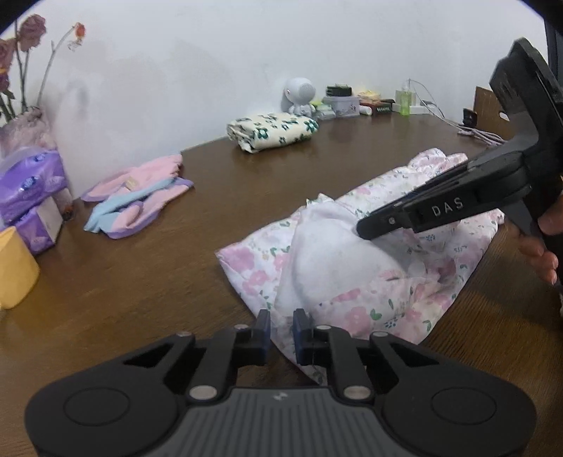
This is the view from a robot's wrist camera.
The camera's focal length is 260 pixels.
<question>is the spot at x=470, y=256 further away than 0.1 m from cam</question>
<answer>Yes.</answer>
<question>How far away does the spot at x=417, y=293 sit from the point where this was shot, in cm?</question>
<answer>Around 16.2 cm.</answer>
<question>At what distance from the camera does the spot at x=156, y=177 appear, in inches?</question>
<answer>15.1 in.</answer>
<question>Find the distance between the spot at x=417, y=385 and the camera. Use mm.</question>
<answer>Maybe 57 mm.</answer>
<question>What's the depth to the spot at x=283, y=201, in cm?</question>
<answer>Maybe 31.3 cm.</answer>
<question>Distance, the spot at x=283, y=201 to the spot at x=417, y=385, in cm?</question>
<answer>That's roughly 27.7 cm.</answer>
